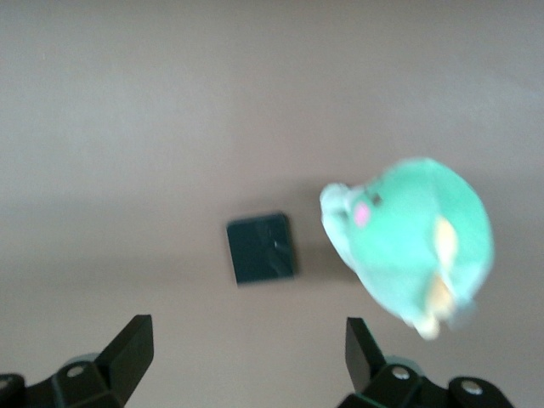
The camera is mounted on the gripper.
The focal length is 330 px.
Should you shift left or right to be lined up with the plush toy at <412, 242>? Right, no doubt.
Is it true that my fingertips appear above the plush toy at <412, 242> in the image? No.
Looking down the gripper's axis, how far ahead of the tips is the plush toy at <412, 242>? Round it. Roughly 6cm.
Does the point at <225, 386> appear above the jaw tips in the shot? No.
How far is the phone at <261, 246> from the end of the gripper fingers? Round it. Around 24cm to the phone at <261, 246>.
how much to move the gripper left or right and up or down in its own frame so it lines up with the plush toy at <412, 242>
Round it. It's 11cm right and 3cm up.
